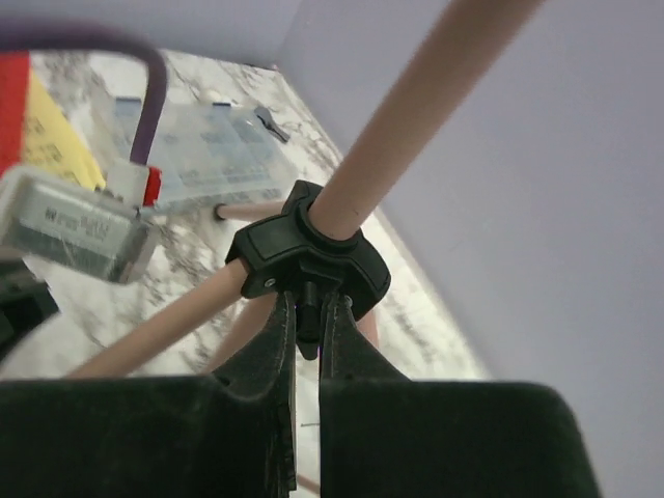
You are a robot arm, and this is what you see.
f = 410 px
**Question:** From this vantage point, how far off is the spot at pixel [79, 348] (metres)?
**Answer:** Approximately 0.31 m.

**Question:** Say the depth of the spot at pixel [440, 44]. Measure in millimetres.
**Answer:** It's about 105 mm away.

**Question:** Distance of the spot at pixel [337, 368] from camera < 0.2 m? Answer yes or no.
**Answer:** yes

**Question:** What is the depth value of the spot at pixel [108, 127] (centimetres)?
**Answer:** Looks like 42 cm.

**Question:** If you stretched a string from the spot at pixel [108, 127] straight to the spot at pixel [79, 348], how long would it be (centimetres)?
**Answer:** roughly 24 cm

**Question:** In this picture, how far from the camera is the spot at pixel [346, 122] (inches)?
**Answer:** 27 in.

